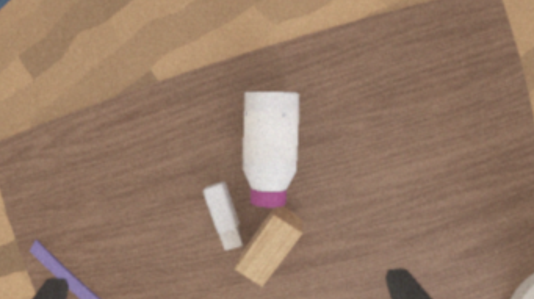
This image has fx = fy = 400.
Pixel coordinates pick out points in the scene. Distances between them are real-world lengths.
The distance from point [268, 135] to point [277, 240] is 8.5 cm.
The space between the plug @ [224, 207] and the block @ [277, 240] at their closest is 0.5 cm.
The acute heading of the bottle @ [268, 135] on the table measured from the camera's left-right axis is 88 deg.
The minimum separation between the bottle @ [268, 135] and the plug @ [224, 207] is 2.0 cm.
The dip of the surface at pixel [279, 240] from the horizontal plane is 0 deg.
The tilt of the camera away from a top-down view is 8 deg.
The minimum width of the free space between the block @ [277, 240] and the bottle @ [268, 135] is 0.5 cm.
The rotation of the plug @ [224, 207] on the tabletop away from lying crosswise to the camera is 71 deg.
